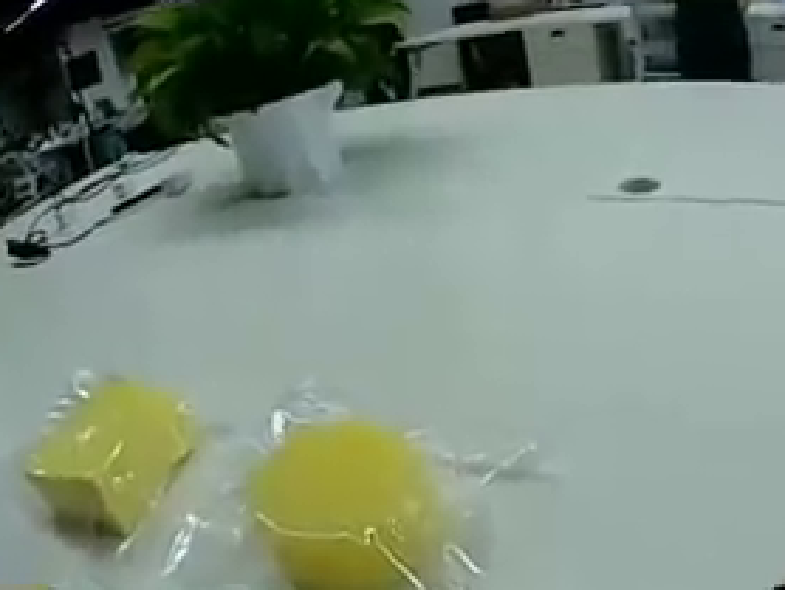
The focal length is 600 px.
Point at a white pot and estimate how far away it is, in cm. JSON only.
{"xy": [286, 148], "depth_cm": 72.0}
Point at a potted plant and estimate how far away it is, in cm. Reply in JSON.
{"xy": [249, 63], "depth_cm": 64.6}
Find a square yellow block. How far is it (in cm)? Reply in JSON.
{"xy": [105, 461], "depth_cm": 28.8}
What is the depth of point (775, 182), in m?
0.49
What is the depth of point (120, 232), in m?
0.86
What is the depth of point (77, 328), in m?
0.55
